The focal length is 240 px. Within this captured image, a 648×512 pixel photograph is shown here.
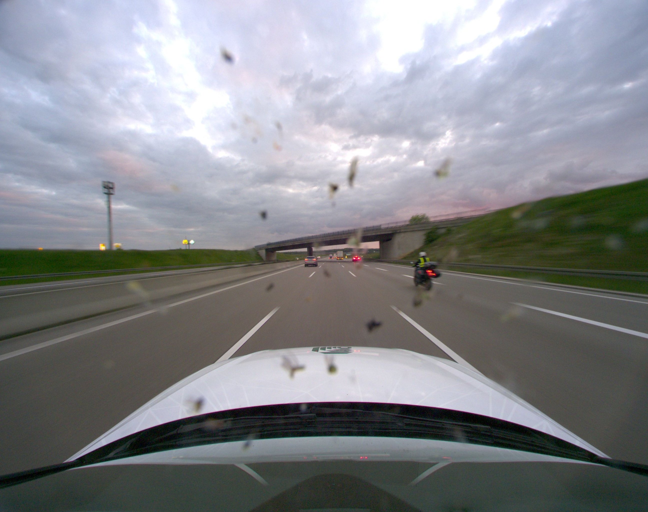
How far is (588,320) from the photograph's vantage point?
5315 millimetres

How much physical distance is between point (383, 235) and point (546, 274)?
148ft

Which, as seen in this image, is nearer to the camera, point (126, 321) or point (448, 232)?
point (126, 321)

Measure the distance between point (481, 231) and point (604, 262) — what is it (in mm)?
17560

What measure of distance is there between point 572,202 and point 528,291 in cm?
1863

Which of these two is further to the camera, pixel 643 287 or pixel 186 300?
pixel 643 287

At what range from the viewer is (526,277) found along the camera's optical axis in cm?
1449

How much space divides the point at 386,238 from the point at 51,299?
188 feet

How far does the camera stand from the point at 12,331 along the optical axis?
4.88 meters

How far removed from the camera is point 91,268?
101 feet

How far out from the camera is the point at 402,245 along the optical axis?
50853 millimetres

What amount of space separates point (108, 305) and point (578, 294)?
15251mm

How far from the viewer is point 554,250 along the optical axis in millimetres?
17022

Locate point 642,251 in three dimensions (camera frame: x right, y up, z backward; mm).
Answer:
(15606, 161, -12064)

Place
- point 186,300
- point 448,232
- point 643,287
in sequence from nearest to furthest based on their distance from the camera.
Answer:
point 186,300 → point 643,287 → point 448,232

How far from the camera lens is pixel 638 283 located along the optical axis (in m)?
9.66

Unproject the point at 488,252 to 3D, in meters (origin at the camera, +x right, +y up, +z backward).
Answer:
(15.52, 0.16, -23.57)

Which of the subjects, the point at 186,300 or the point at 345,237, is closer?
the point at 186,300

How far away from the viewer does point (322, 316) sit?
6.10m

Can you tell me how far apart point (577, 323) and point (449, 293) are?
414 cm

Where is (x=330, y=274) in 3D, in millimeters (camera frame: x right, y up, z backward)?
(162, -1622, -20126)

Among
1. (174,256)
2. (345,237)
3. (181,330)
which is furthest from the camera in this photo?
(345,237)

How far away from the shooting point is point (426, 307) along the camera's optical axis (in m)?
6.94
